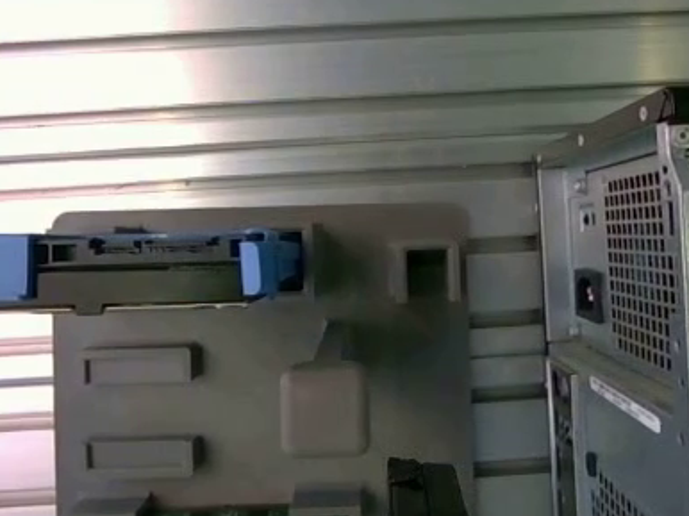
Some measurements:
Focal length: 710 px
For the spot at pixel (195, 118) and the spot at pixel (672, 470), which is farther from the camera?
spot at pixel (195, 118)
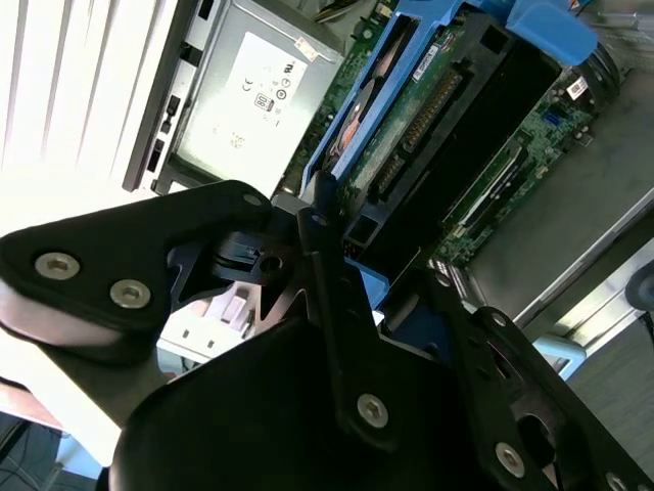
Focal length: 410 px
For the spot at pixel (414, 447) and the spot at pixel (433, 40), which is farther from the camera?
spot at pixel (433, 40)
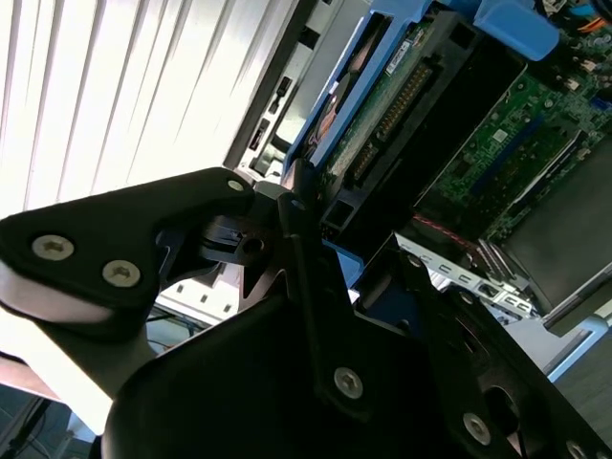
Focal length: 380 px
For the spot at pixel (512, 176) and the spot at pixel (68, 316), which is farther from the camera?
spot at pixel (512, 176)
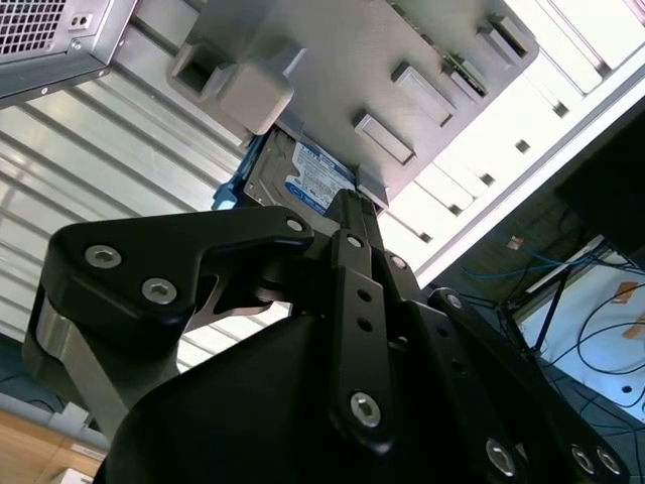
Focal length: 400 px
For the spot at pixel (96, 155) and the spot at pixel (342, 421), which is farther from the camera?
spot at pixel (96, 155)
